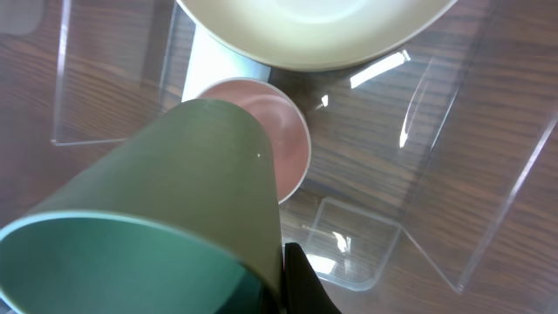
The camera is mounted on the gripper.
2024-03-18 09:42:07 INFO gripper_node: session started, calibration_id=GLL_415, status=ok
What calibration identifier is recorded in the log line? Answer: GLL_415
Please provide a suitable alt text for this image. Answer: A close-up view of a green, cup-like object in front of a pink item, a pale rounded object and clear plastic containers on a brown wooden surface.
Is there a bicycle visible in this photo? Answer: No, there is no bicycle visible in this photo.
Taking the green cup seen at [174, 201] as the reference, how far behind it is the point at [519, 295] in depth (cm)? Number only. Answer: 17
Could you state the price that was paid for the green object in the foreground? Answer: The photo does not show what was paid for the green object, so I cannot tell.
